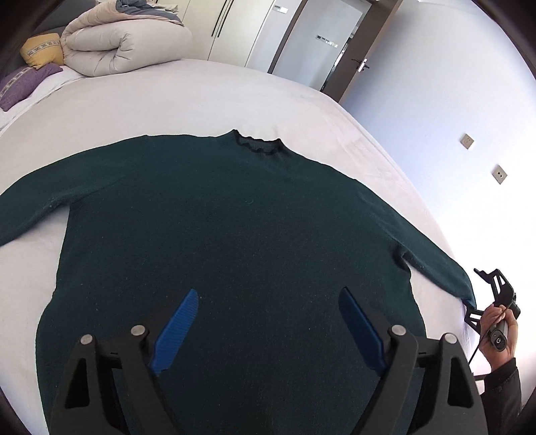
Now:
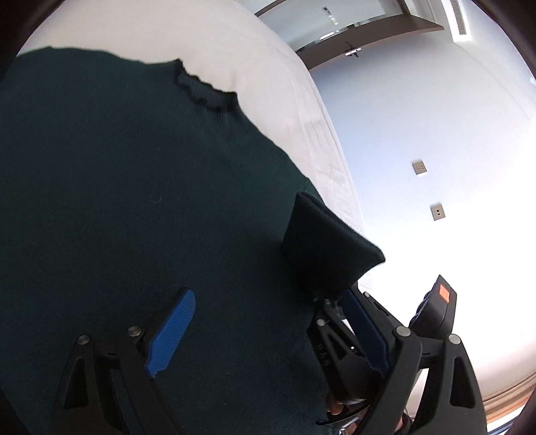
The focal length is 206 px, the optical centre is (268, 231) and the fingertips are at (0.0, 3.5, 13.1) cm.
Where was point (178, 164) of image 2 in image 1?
[258, 184]
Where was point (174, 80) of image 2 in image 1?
[237, 142]
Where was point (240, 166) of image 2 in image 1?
[299, 180]
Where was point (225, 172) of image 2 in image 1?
[289, 184]
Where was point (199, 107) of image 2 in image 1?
[259, 154]
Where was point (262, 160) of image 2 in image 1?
[315, 174]
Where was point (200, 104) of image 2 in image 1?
[260, 152]
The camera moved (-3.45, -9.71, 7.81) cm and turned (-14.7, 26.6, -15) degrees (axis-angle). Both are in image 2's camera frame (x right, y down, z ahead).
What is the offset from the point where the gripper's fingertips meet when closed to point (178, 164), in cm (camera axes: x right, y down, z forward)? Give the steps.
Same point in image 1: (258, 184)
Lens distortion: significant, but it mostly cancels in the depth
With the camera's turn undone = (258, 184) rotated by (14.7, -26.6, 15) degrees = (171, 96)
Shift in y = 96 - 164 = -68 px
Pixels from centre = 96 - 231 = -135 px
Depth = (focal length * move down - pixels from centre * move ahead) / shift = (206 * (-9.71) - (-135) * 7.81) / (-68) = (-2000.26 - (-1054.35)) / (-68) = -945.91 / (-68) = 13.9 cm
Right of the camera ~ -6.8 cm
Down from the camera ~ -5.1 cm
Offset = (right, down, depth) - fingertips = (-6.8, -5.1, 13.9) - (0.0, 3.5, 13.1) = (-6.8, -8.6, 0.8) cm
Would closing now pinch that exact spot? no
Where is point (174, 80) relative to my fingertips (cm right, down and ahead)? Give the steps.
Same point in image 1: (237, 142)
Lens distortion: too large to triangulate
Depth ~ 16.0 cm
Right of the camera ~ -10.2 cm
Down from the camera ~ -16.4 cm
Offset = (right, down, depth) - fingertips = (-10.2, -16.4, 16.0) - (0.0, 3.5, 13.1) = (-10.2, -19.9, 2.9) cm
Would closing now pinch that exact spot? no
